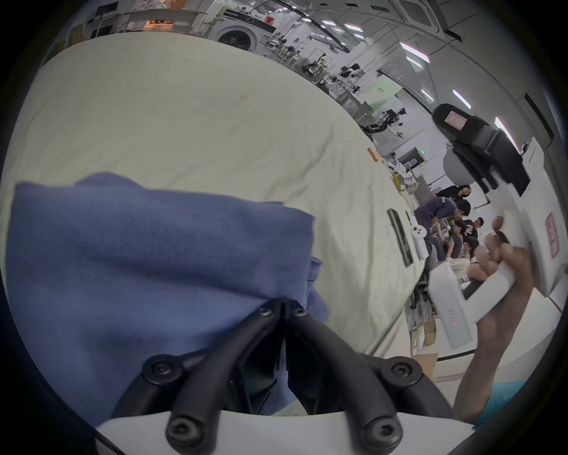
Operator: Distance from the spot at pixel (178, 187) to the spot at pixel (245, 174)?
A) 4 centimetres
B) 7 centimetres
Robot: B) 7 centimetres
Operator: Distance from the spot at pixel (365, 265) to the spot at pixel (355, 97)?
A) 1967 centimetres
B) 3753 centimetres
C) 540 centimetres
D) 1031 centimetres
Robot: C) 540 centimetres
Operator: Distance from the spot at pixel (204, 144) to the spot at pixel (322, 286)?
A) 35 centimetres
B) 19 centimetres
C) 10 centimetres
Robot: B) 19 centimetres
